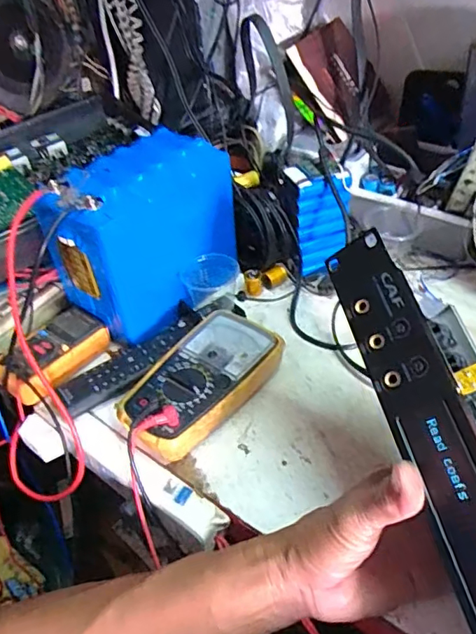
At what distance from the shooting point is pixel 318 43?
2.246 feet

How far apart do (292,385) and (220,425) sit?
8.9 centimetres

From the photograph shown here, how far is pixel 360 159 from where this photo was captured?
0.653 m

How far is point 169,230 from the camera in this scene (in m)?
0.516

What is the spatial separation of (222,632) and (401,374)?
21.7 cm

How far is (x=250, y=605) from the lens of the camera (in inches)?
13.67

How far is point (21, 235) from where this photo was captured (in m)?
0.556

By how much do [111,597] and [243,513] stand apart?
11.6 centimetres

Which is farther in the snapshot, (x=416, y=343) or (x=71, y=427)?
(x=71, y=427)

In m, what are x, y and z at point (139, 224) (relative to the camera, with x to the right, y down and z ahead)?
(-0.096, -0.091, 0.496)

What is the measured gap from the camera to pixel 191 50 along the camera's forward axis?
644 mm

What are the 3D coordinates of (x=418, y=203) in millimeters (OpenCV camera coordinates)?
(220, -139, 619)

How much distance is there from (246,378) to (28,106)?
53.7cm

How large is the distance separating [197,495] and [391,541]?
0.166 meters

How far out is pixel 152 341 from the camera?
0.549m

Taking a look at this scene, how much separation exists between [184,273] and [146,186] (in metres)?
0.107

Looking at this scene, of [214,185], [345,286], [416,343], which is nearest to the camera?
[416,343]

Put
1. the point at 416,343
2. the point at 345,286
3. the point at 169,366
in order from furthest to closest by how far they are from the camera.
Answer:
the point at 169,366 → the point at 345,286 → the point at 416,343

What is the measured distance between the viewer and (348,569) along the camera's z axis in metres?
0.317

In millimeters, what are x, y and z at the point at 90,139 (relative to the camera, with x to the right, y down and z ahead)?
(-213, -256, 734)

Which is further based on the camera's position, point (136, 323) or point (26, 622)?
point (136, 323)

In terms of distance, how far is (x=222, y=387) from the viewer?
1.526 ft

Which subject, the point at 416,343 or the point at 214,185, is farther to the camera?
the point at 214,185
